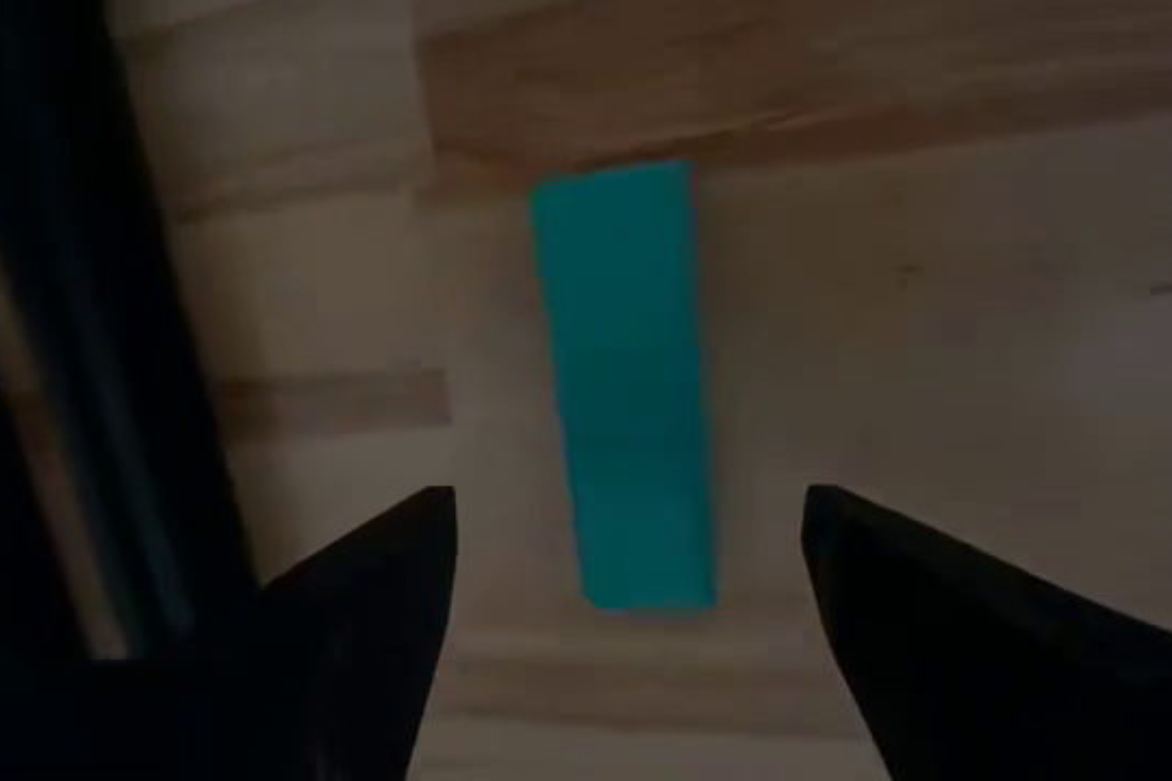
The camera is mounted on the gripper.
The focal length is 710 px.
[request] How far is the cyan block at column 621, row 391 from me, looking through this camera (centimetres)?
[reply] Roughly 12.8 centimetres.
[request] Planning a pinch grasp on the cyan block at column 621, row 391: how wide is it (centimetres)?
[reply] Roughly 2.7 centimetres.
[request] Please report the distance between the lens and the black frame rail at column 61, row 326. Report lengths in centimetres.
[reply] Roughly 14.3 centimetres.
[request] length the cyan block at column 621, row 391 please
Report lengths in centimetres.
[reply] Roughly 8.2 centimetres.
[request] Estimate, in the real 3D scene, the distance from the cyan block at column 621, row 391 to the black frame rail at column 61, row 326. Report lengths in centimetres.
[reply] Roughly 11.5 centimetres.
